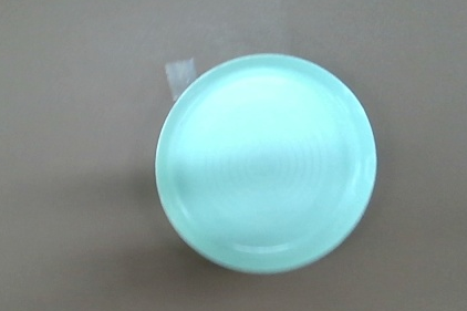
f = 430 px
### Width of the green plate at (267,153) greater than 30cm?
no

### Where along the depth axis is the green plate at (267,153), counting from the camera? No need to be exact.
Around 14in.

